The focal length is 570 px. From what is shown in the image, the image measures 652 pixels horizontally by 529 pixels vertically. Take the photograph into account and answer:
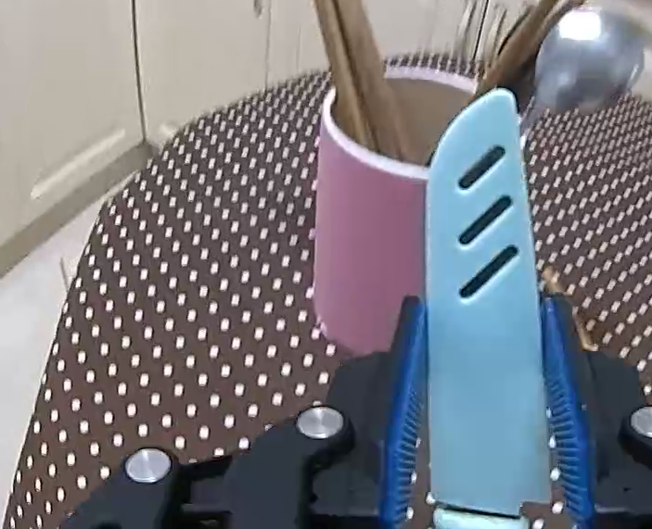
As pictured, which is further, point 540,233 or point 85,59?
point 85,59

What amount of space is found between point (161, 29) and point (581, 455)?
1.235m

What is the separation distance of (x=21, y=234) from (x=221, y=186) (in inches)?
39.87

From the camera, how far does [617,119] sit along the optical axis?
41.9 cm

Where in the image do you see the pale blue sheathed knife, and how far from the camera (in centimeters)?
(483, 293), 11.1 centimeters

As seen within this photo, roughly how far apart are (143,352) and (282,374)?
6.4cm

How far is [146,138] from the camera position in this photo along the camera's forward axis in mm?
1379

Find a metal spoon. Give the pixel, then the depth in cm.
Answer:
(588, 75), 18.4 cm

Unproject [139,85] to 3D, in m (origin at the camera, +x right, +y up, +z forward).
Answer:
(-0.464, 0.399, 1.270)

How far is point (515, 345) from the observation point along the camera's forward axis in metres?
0.106

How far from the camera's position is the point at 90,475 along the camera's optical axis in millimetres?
205

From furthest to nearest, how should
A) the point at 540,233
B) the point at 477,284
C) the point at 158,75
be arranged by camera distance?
the point at 158,75, the point at 540,233, the point at 477,284

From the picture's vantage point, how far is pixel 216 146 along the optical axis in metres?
0.362

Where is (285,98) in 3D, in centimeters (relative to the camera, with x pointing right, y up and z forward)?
(-3.3, 11.9, 40.7)

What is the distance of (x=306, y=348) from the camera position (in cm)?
25.6

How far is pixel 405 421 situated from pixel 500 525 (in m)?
0.037

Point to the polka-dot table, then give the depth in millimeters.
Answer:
[180, 293], 275 millimeters

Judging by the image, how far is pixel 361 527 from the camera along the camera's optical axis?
71 mm

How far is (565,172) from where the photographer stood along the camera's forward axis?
361 millimetres

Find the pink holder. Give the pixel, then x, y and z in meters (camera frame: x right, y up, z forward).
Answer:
(365,237), at (0.014, 0.010, 0.204)

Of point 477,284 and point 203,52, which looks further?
point 203,52
